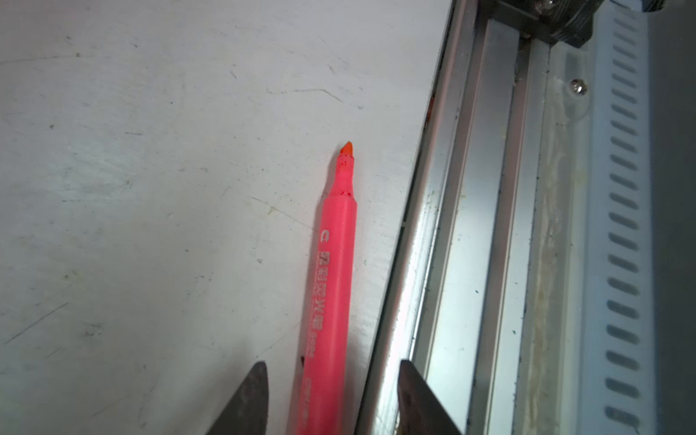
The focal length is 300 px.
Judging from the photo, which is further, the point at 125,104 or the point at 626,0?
the point at 626,0

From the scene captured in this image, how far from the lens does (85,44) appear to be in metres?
0.12

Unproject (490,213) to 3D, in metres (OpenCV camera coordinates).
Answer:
(0.069, -0.002, 0.148)

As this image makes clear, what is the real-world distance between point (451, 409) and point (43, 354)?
5.82 inches

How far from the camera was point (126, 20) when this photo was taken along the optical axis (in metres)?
0.13

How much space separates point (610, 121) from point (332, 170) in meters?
0.17

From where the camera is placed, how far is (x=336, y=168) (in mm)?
129

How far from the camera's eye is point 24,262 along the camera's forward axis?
9.8cm

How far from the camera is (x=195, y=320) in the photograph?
106 millimetres

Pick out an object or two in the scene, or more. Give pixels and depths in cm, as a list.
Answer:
- table (89,181): 10.9 cm
- uncapped pink pen (330,281): 11.1 cm

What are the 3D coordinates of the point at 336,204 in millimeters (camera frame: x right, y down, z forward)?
(-5, -5, 121)

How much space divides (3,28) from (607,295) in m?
0.29

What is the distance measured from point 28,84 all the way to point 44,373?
10.5 cm

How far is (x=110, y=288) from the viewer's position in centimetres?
10.3

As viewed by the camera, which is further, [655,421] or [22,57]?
[655,421]

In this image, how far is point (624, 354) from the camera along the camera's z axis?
0.14m

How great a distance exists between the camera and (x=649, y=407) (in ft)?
0.46
